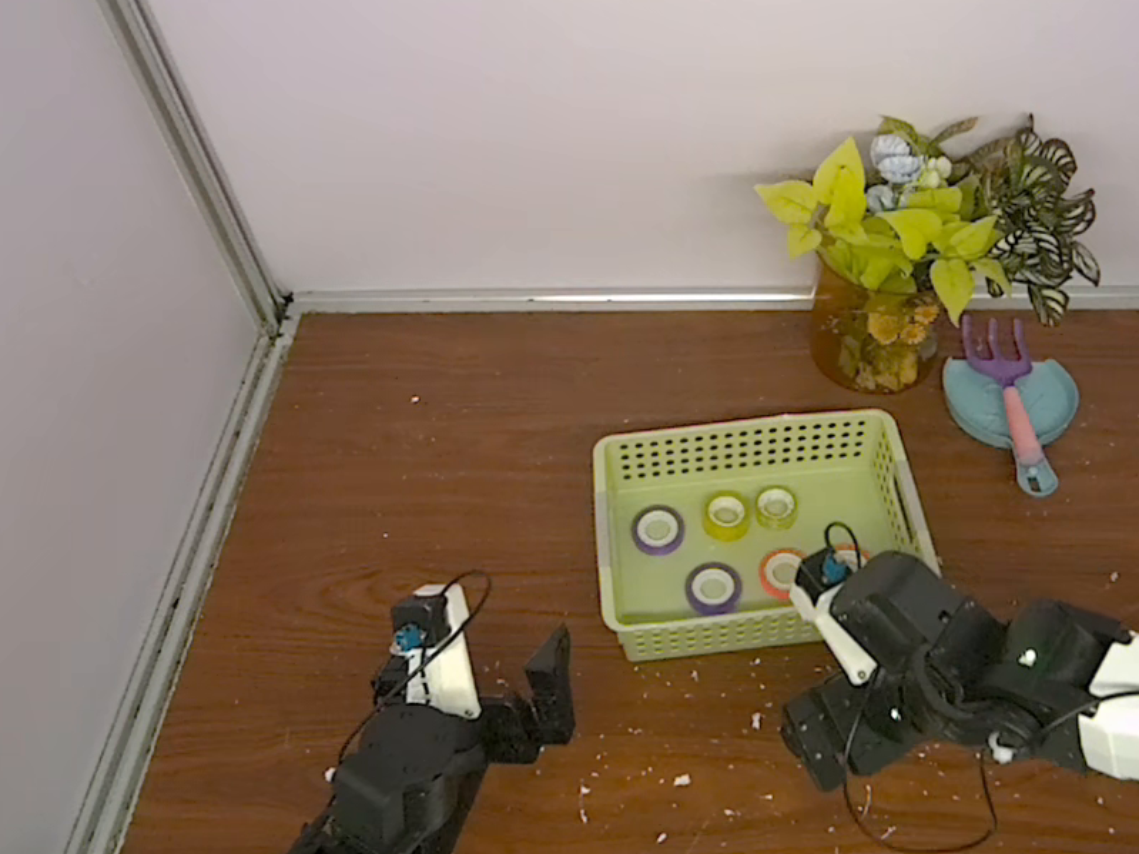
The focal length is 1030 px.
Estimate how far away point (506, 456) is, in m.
1.113
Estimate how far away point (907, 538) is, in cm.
96.2
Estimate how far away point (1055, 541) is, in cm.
102.2
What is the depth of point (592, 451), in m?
0.994
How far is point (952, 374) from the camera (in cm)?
115.5
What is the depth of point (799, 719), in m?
0.711
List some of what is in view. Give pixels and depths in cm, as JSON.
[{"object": "purple pink toy rake", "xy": [1011, 364], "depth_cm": 116.6}, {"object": "amber vase with flowers", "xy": [898, 228], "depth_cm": 93.1}]
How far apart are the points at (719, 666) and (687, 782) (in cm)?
10.7
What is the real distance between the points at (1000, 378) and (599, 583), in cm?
52.3
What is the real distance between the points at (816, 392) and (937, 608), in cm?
56.0
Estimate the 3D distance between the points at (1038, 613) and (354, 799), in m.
0.405
